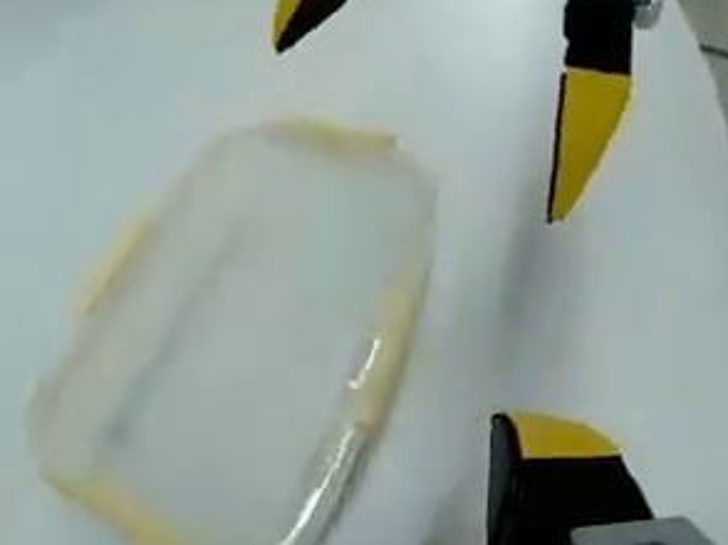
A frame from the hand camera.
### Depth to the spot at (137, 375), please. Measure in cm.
The camera is 23.8 cm from the spot at (137, 375).

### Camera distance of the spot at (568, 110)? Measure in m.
I'd estimate 0.140 m.

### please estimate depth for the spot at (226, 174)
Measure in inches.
Somewhere near 12.2 in.

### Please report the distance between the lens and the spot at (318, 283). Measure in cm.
Close to 26.6 cm.

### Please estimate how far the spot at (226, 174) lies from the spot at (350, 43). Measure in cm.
My estimate is 15.9 cm.

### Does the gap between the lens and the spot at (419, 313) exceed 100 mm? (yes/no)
yes

